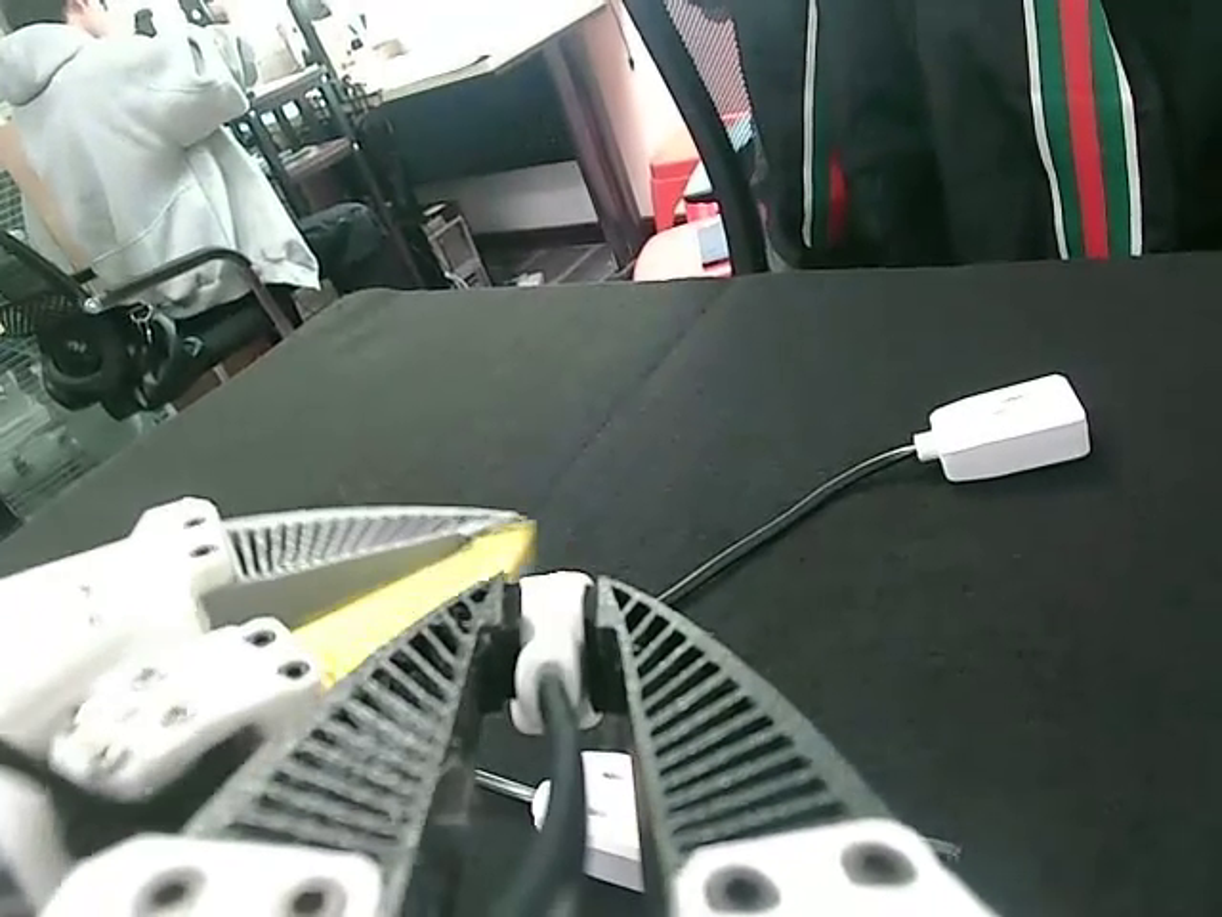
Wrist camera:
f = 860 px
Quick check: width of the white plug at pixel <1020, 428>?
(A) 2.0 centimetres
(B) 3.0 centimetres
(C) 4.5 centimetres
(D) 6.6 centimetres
B
